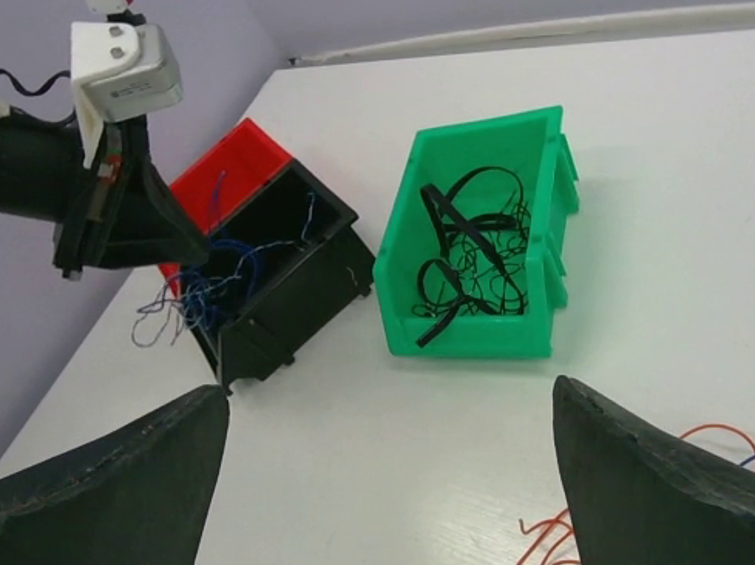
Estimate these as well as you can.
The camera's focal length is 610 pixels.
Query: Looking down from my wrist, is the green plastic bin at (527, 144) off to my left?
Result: No.
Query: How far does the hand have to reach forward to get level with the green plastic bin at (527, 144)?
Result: About 12.4 in.
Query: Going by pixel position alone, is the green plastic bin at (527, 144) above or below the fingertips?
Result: Above.
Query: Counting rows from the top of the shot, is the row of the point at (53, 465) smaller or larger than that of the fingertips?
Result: Larger.
